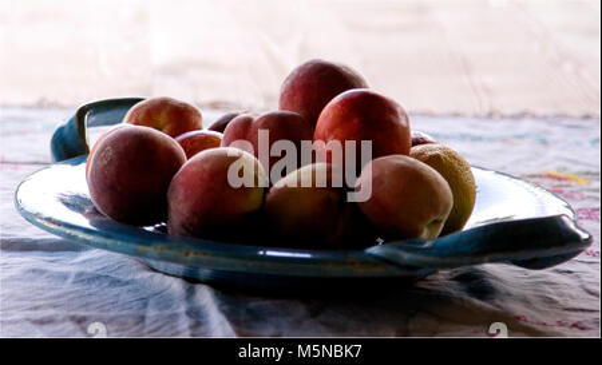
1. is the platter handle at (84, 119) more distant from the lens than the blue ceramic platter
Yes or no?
Yes
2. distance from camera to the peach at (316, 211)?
About 645 millimeters.
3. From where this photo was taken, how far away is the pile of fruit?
651 millimeters, roughly.
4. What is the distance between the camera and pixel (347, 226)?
Pixel (347, 226) sits about 653 millimeters away.
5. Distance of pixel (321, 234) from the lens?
Its depth is about 645 millimeters.
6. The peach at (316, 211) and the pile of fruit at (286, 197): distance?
I get 22 millimeters.
